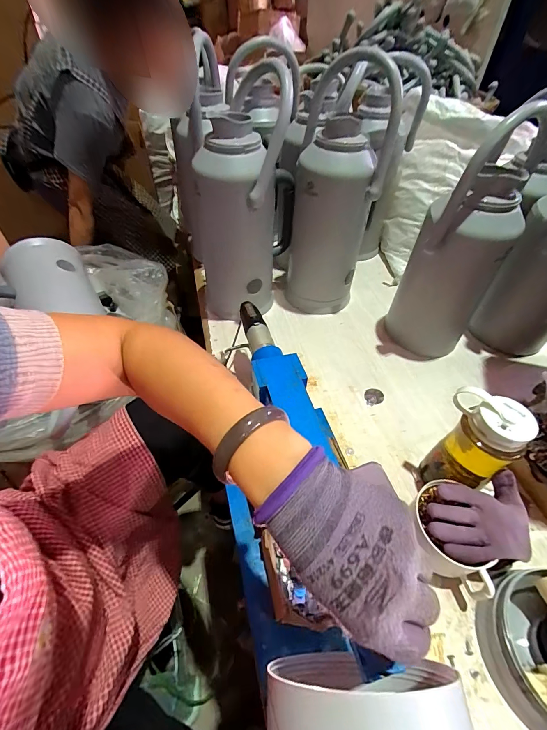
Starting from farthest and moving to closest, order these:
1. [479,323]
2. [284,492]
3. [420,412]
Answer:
[479,323]
[420,412]
[284,492]

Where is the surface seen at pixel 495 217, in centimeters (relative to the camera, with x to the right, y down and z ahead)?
(35.2, -23.4, 51.9)

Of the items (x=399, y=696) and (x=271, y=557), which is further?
(x=271, y=557)

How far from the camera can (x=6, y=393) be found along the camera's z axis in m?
0.244

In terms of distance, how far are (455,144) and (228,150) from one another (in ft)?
1.908

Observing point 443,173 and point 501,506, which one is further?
point 443,173

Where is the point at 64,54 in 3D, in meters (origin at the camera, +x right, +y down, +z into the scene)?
(-0.544, -0.807, 0.850)

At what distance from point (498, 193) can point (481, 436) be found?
37.9 cm

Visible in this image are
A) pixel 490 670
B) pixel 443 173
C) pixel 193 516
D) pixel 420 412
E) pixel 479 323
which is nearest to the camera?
pixel 490 670

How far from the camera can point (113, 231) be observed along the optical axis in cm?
124.6

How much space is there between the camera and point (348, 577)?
17.7 centimetres

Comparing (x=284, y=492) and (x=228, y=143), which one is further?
(x=228, y=143)

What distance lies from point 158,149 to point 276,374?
6.630ft

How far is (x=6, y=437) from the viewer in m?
0.627

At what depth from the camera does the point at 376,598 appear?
0.559 feet

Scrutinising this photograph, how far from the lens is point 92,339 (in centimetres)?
29.1

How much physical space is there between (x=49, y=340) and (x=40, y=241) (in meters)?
0.621

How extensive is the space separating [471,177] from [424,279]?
190 mm

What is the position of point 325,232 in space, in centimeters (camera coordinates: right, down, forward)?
(11.1, -28.2, 69.9)

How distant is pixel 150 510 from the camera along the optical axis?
0.554m

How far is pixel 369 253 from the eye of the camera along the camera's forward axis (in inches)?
38.61

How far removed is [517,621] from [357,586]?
0.520 m

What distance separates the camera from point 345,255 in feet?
2.363
